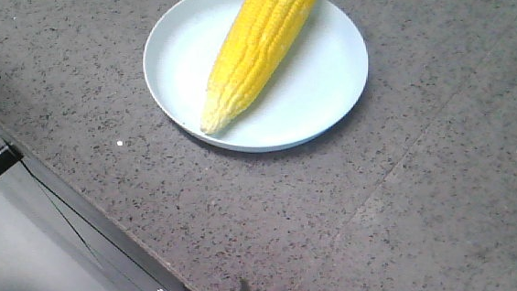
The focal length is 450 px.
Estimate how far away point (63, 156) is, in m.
0.35
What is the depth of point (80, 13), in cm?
42.8
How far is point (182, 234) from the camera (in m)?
0.32
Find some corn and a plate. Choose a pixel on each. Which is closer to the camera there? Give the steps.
Corn: pixel (264, 30), depth ≈ 34.8 cm
Plate: pixel (317, 83), depth ≈ 38.4 cm
Comparison: 34.8 < 38.4
Answer: corn
